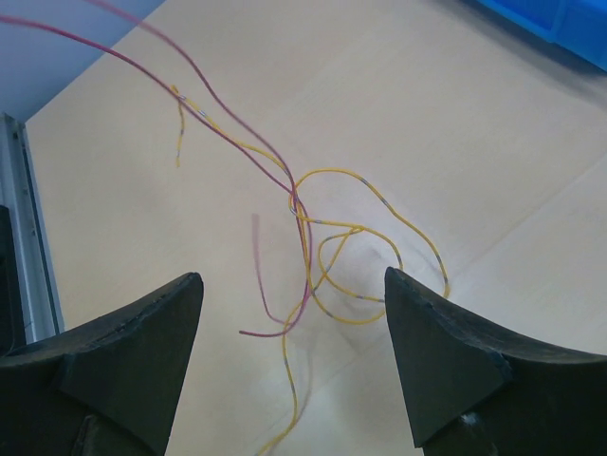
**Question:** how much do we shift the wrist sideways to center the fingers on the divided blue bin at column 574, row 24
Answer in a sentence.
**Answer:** The lateral offset of the divided blue bin from the gripper fingertips is 15 centimetres to the right.

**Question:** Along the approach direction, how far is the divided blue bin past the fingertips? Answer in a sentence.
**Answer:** Looking down the gripper's axis, the fingertips are behind the divided blue bin by 13 centimetres.

